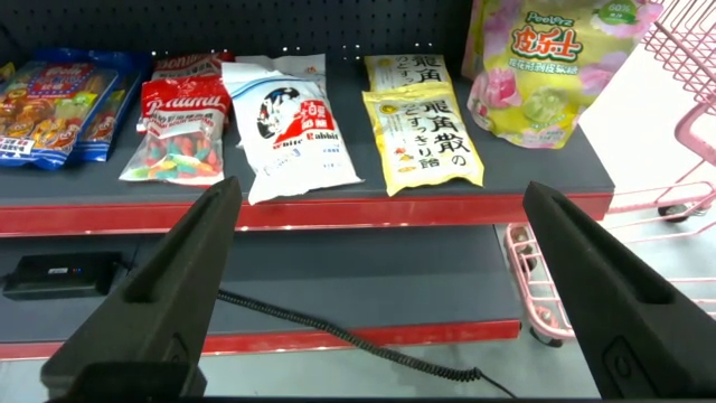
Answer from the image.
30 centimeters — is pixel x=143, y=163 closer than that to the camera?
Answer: No.
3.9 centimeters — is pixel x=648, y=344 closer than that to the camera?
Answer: No.
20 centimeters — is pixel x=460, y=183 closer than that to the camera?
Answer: No.
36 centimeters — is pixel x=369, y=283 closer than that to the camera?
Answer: No.
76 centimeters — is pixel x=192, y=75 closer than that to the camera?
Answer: Yes.
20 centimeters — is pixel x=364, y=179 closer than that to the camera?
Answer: No.
